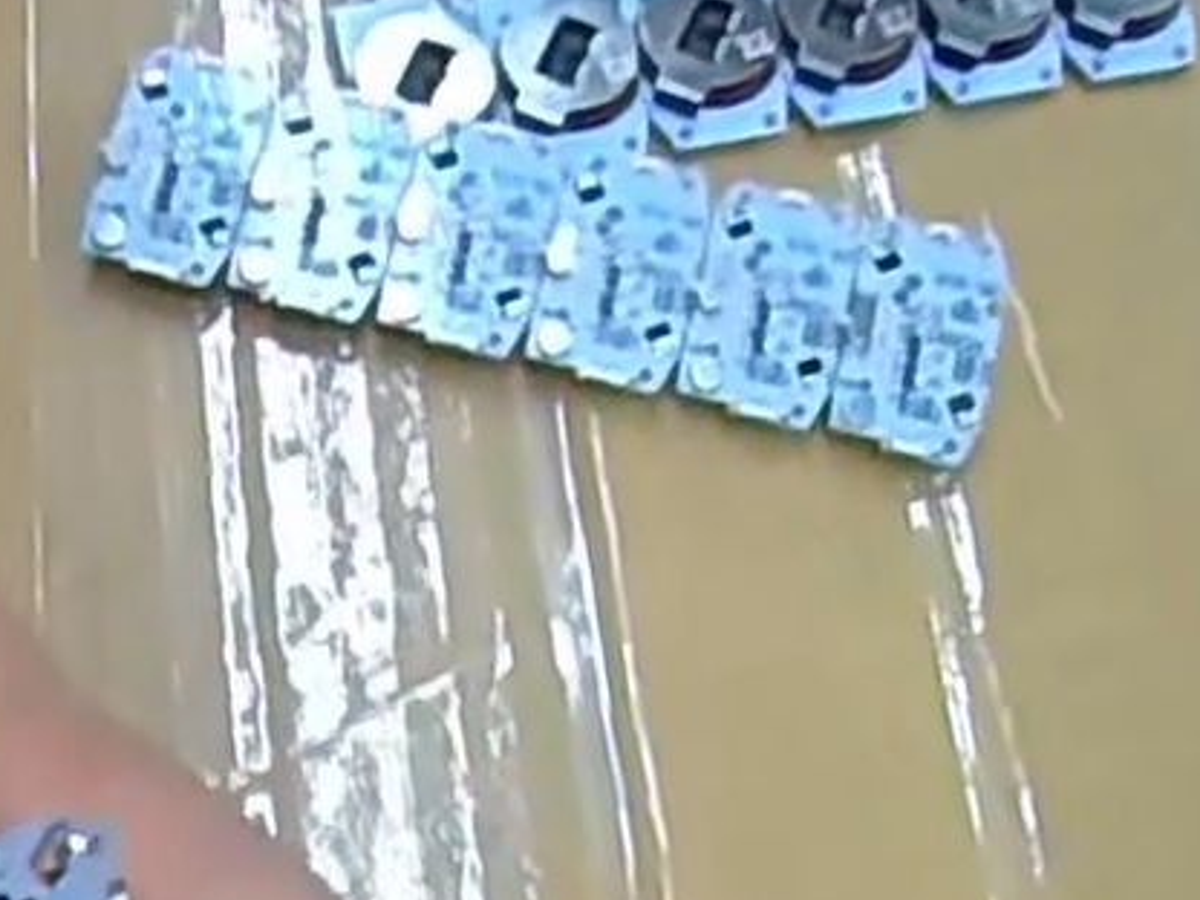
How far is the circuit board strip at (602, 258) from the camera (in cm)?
25.0
